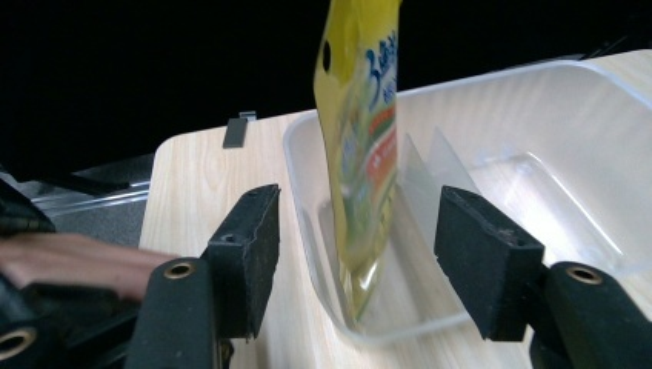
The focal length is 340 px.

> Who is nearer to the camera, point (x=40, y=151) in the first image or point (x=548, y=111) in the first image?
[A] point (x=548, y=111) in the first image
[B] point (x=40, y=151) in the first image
[A] point (x=548, y=111) in the first image
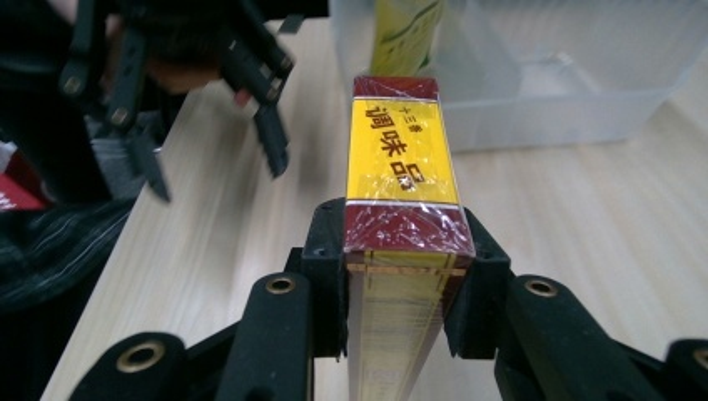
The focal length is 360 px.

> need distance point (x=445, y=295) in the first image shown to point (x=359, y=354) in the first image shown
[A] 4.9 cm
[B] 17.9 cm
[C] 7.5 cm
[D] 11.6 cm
[C] 7.5 cm
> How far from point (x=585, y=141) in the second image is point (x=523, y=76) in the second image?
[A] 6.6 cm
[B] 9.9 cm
[B] 9.9 cm
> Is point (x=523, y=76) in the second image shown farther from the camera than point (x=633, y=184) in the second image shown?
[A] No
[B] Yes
[B] Yes
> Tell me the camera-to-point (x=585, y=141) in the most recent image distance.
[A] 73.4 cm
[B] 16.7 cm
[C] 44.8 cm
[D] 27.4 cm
[D] 27.4 cm
